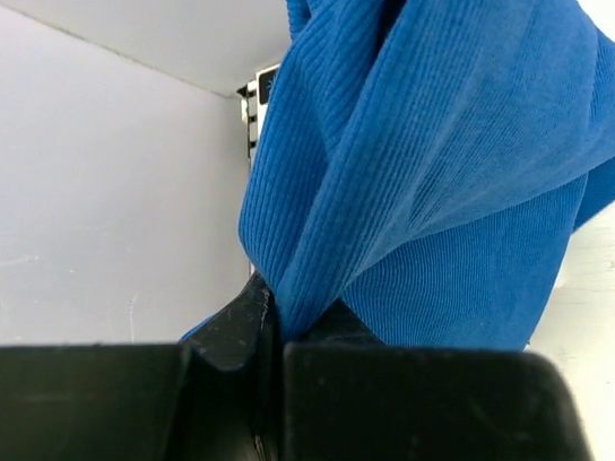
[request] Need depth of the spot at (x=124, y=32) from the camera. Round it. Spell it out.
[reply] Thirty-eight centimetres.
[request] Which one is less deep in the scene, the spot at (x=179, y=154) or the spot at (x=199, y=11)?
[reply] The spot at (x=199, y=11).
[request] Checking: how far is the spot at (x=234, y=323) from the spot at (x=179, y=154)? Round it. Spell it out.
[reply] Thirty-eight centimetres.
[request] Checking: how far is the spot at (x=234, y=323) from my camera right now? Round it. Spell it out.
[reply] Nine centimetres.
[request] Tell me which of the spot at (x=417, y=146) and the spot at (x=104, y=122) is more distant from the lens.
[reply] The spot at (x=104, y=122).
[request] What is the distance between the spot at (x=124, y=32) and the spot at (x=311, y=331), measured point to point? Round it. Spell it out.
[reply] Thirty-eight centimetres.
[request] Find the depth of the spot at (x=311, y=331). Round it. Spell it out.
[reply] Nine centimetres.
